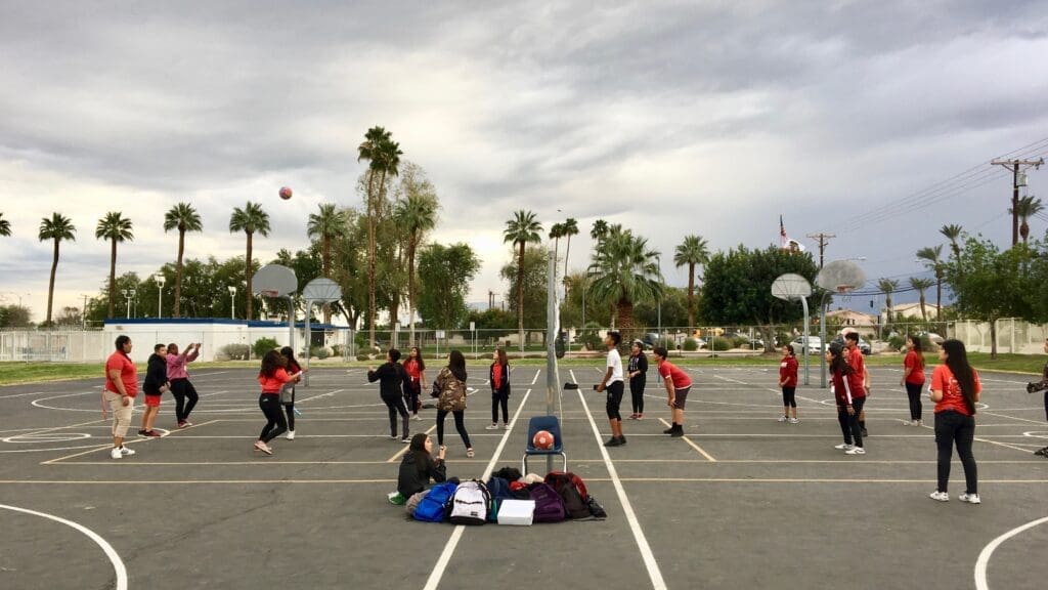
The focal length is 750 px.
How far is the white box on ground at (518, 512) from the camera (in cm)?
792.2
